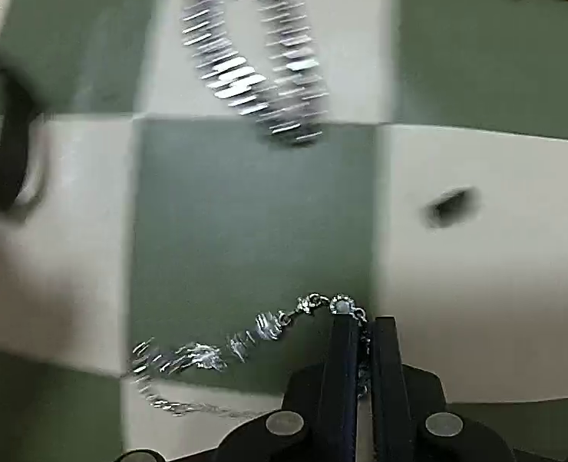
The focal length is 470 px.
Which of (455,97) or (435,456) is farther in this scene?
(455,97)

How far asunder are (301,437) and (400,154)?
0.077 m

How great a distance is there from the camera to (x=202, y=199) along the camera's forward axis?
0.414ft

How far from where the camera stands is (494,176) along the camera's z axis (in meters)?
0.117

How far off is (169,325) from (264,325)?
0.087 ft

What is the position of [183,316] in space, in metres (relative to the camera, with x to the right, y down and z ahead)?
(-0.027, 0.023, 0.125)

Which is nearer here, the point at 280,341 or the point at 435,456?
the point at 435,456

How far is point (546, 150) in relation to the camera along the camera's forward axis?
116 millimetres

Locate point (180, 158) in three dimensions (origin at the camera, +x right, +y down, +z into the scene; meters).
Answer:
(-0.029, -0.020, 0.128)

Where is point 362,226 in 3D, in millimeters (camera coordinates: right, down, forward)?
(20, -1, 121)

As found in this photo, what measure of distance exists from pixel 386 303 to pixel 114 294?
7.5 centimetres

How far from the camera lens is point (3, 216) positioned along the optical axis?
5.27 inches

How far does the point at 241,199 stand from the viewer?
0.410ft

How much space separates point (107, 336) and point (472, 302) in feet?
0.333

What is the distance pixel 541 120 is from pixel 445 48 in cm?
3.4

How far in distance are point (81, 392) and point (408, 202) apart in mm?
110

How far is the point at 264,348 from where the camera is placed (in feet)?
0.400

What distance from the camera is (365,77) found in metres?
0.123

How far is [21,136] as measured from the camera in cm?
13.2

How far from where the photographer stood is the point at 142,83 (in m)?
0.131
